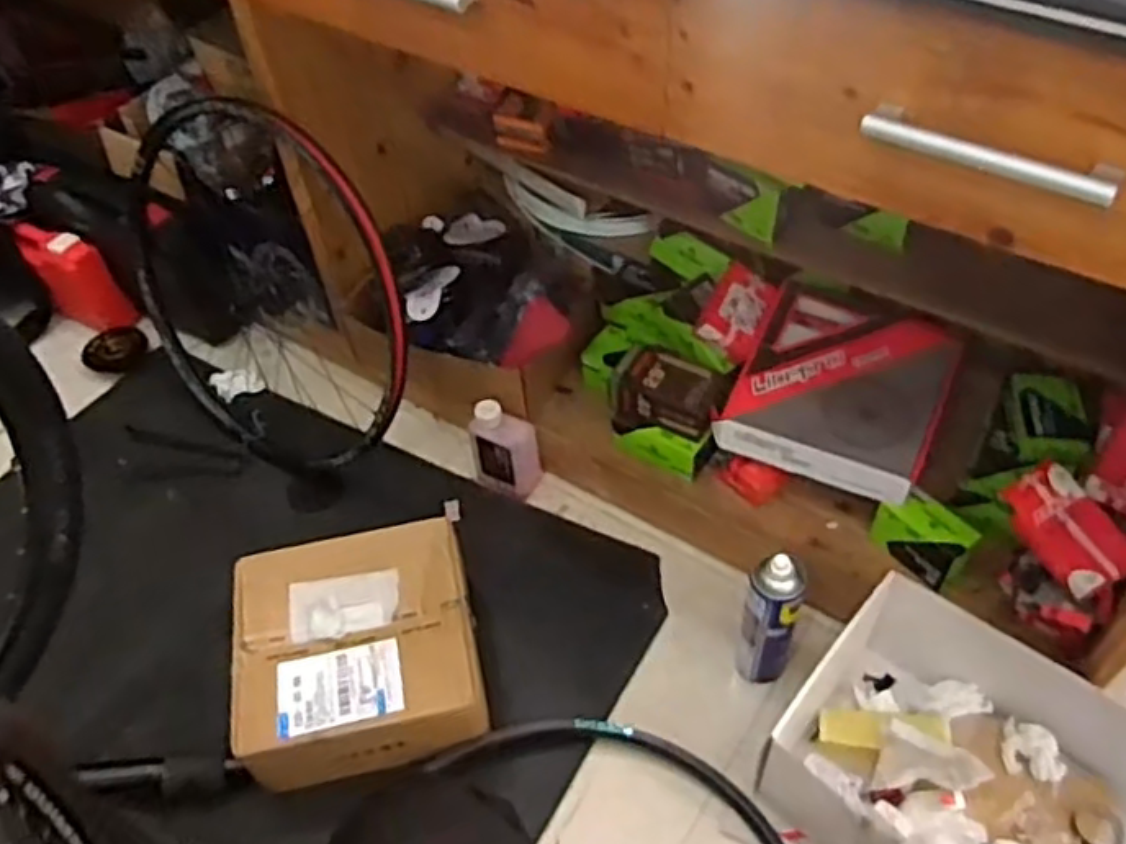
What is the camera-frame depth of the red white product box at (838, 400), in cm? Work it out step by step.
Edge pixels: (738, 376), (932, 444)
Physical size across the view ~ 26.0 cm
Apparent size = sqrt((932 - 738)**2 + (444 - 376)**2) = 206 px
Focal length ~ 930 px
Distance = focal length * physical size / apparent size = 930 * 26.0 / 206 = 117.4 cm
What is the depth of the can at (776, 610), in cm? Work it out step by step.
Edge pixels: (784, 553), (756, 685)
Physical size across the view ~ 16.1 cm
Apparent size = sqrt((784 - 756)**2 + (685 - 553)**2) = 135 px
Distance = focal length * physical size / apparent size = 930 * 16.1 / 135 = 110.9 cm
